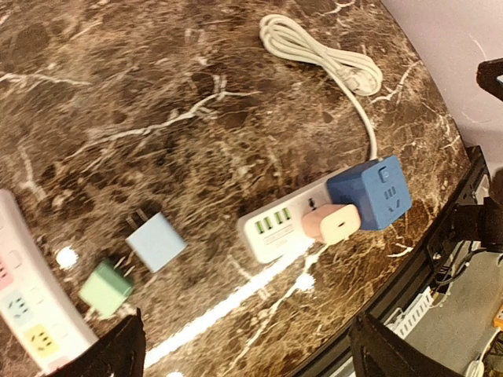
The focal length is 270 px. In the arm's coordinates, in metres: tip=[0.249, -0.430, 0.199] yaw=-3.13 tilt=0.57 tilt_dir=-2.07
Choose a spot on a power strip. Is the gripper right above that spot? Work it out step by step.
Power strip: at (37, 310)
Where the gripper would land: (195, 255)
Error right in the image ≈ -0.171 m
Error up in the image ≈ -0.056 m
Image right, in the arm's axes = (cos(yaw), sin(yaw)) = (cos(-3.13), sin(-3.13)) = (-1.000, -0.012)
Image up, in the arm's axes = (-sin(yaw), cos(yaw)) = (0.012, -1.000)
Move = error right × image right + error up × image up = -0.171 × (-1.000, -0.012) + (-0.056) × (0.012, -1.000) = (0.170, 0.058) m
Target = tip + move = (0.249, -0.430) + (0.170, 0.058) = (0.419, -0.372) m
Length of the move = √(0.170² + 0.058²) = 0.180 m
Lined up (within 0.02 m)? 0.180 ≥ 0.02, so no
